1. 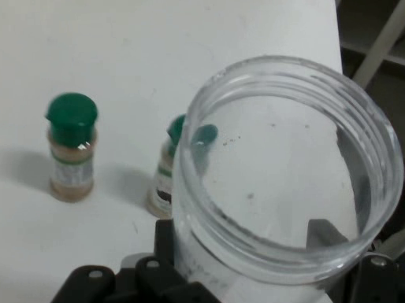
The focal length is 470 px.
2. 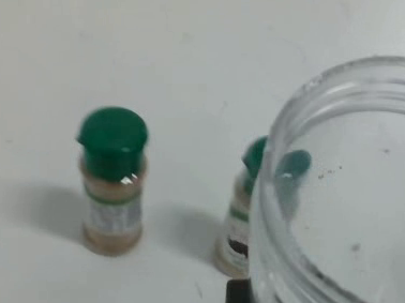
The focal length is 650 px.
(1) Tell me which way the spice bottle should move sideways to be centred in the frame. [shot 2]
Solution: Right.
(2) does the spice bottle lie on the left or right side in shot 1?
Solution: Left.
